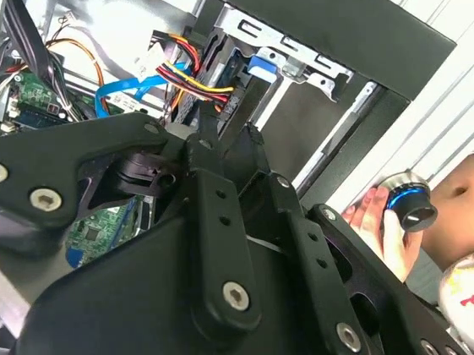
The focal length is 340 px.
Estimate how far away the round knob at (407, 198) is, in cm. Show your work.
Real span ≈ 7.5 cm
Endpoints: (399, 173), (419, 230)
Span in the image = √((419 - 399)² + (230 - 173)²) = 60 px
Distance from the camera = focal length × real span / span in the image = 340 × 7.5 / 60 = 42.5 cm
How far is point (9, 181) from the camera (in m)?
0.066
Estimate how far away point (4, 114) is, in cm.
32.6
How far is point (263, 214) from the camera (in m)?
0.111
